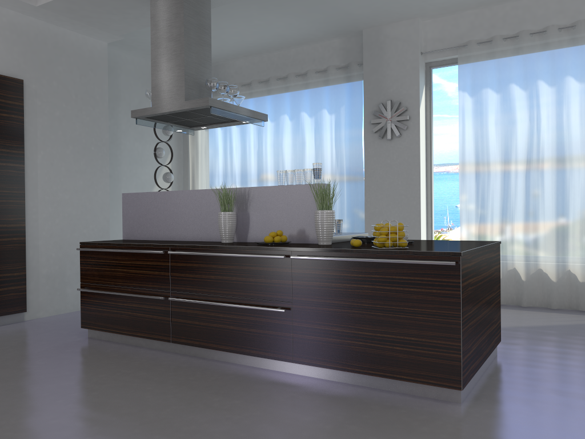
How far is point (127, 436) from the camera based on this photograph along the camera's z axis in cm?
245

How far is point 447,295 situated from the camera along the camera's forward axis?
282 centimetres

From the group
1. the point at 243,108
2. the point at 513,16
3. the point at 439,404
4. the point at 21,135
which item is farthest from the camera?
the point at 513,16

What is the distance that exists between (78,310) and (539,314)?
509 cm

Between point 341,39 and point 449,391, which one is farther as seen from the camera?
point 341,39

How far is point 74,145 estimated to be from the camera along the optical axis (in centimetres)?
580

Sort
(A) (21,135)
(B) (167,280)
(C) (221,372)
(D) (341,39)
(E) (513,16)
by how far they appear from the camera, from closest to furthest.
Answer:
1. (C) (221,372)
2. (B) (167,280)
3. (A) (21,135)
4. (E) (513,16)
5. (D) (341,39)

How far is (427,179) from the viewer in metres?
6.49

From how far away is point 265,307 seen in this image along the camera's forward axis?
3452mm

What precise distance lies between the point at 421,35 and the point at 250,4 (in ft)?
7.15

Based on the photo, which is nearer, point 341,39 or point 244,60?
point 341,39

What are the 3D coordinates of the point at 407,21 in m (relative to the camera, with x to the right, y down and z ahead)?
(1.43, -2.48, 6.34)

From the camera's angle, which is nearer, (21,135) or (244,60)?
(21,135)

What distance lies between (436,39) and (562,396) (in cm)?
470

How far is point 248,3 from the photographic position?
5787mm

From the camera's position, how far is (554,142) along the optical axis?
554 centimetres

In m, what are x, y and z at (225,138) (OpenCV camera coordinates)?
(-1.04, -1.28, 7.94)

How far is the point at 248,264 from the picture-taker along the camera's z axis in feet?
11.6

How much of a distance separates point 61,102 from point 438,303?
4.77 meters

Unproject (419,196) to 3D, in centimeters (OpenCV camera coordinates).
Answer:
(157, -29, 629)

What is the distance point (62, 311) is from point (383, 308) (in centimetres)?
411

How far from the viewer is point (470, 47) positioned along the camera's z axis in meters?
5.99

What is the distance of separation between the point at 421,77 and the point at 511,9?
47.9 inches
